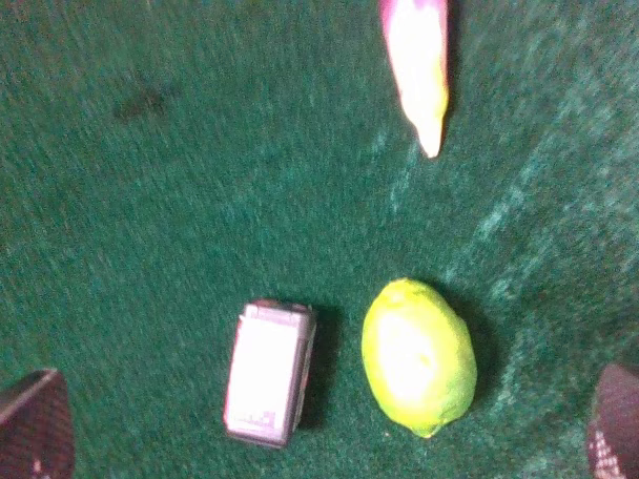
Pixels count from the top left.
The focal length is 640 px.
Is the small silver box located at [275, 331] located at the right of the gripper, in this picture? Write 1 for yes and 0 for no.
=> 0
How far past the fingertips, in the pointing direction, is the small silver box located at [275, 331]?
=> 21 centimetres.
